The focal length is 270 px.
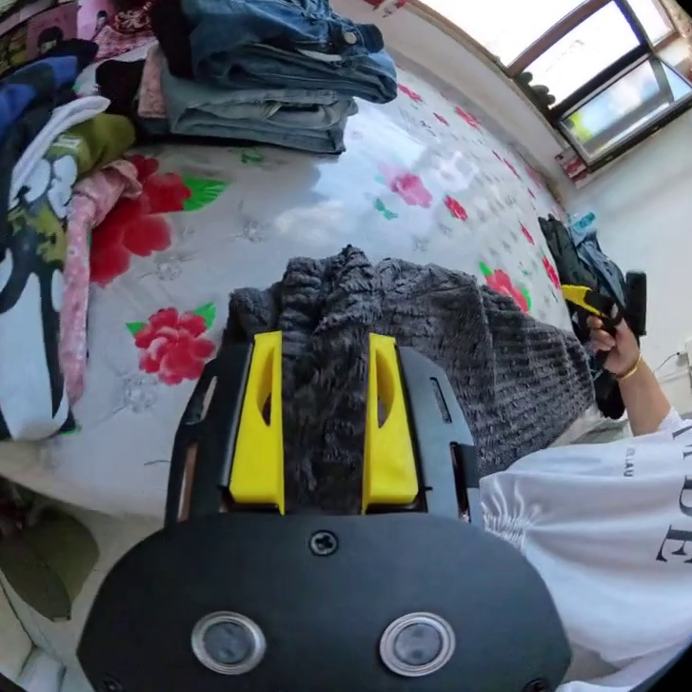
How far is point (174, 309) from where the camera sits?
241mm

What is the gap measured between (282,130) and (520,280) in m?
0.677

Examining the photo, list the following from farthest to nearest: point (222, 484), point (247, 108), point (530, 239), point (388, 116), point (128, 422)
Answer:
point (530, 239) → point (388, 116) → point (247, 108) → point (128, 422) → point (222, 484)

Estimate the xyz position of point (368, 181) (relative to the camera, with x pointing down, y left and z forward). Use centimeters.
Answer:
(-31.0, -4.7, 44.9)

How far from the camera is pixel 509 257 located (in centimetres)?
65.2

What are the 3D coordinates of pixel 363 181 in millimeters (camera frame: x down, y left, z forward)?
(-303, -35, 440)

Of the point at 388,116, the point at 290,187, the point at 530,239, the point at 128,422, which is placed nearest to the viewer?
the point at 128,422

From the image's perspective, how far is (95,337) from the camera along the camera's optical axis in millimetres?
192

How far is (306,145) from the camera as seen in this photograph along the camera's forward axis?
36.8 centimetres

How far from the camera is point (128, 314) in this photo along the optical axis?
21.5 centimetres

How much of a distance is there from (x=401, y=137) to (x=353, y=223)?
0.444 meters

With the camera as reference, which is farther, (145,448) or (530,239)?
(530,239)

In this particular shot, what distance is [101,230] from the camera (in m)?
0.210

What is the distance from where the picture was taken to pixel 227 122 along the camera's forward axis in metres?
0.268

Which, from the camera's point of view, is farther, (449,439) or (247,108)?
(247,108)

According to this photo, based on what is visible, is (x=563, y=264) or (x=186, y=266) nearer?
(x=186, y=266)

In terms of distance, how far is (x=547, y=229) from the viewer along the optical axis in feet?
3.238

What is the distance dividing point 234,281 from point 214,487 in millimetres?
263

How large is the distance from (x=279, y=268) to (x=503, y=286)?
0.531 meters

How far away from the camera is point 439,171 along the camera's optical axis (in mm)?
616

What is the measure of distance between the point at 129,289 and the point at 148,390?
11.0cm

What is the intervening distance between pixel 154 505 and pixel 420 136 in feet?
3.322

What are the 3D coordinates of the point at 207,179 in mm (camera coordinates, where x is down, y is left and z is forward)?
(-227, 188, 292)
